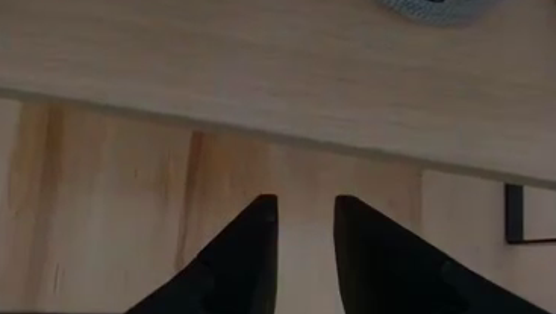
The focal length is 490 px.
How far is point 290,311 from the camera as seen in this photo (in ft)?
0.871

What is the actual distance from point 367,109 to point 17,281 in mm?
201

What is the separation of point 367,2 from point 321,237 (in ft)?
0.522

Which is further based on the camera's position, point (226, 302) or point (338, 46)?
point (338, 46)

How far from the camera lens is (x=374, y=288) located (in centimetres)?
8.0

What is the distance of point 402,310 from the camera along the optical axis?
7.0 cm

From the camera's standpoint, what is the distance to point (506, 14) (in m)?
0.156

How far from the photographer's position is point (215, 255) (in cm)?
7.6

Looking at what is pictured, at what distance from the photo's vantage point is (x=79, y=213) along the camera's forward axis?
10.03 inches

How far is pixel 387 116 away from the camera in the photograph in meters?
0.140

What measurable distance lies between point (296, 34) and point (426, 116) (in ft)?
0.146

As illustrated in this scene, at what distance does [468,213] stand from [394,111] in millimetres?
184

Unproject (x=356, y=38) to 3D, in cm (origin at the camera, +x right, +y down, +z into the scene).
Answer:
(2.3, -3.5, 14.4)

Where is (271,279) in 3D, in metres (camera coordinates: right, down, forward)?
(-0.001, 0.020, 0.083)

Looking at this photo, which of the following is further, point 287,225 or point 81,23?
point 287,225

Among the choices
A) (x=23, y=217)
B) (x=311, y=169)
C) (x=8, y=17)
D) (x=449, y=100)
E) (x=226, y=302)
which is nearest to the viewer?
(x=226, y=302)

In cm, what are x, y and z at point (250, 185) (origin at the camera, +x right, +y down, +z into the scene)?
(-1.5, 1.6, 27.6)

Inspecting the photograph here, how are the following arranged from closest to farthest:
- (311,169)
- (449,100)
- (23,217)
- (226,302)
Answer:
(226,302)
(449,100)
(23,217)
(311,169)

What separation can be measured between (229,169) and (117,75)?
150 mm

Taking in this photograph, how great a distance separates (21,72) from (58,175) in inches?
5.70

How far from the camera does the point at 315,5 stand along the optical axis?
14.3 centimetres

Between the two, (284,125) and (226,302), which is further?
(284,125)

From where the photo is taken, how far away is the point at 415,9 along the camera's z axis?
138 mm
